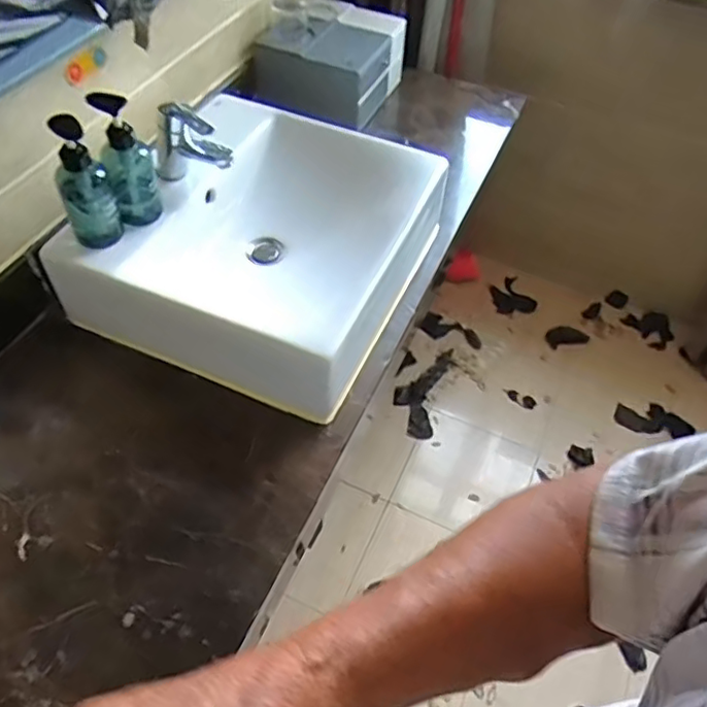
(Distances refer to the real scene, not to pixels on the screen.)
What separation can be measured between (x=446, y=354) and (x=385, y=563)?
62.4cm

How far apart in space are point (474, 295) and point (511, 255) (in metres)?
0.201

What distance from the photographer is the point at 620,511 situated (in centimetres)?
35.0

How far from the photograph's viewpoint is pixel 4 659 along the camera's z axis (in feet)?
2.216

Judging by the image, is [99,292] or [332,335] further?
[332,335]

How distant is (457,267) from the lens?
1.844 meters

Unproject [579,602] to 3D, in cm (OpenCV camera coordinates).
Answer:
(12.1, 13.3, 33.5)

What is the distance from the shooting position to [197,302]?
1.004m

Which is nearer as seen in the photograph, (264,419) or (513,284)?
(264,419)

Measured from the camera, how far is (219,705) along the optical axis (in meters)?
0.246

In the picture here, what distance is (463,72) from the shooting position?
1.676m

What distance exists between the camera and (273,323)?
102.9 cm

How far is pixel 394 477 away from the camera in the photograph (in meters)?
1.537

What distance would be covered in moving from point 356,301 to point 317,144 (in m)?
0.260

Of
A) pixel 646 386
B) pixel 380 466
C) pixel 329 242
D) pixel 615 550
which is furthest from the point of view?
pixel 646 386

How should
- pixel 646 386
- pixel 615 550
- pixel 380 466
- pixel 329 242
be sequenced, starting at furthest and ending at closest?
pixel 646 386
pixel 380 466
pixel 329 242
pixel 615 550

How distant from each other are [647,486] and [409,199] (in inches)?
29.66

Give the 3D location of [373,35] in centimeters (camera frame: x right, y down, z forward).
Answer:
(4.0, -63.9, 125.5)

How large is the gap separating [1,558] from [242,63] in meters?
0.965

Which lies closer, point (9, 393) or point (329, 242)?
point (9, 393)

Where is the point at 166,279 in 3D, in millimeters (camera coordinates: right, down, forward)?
(-295, -116, 984)

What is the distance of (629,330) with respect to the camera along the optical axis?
1.842 metres

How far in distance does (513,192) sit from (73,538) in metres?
1.475
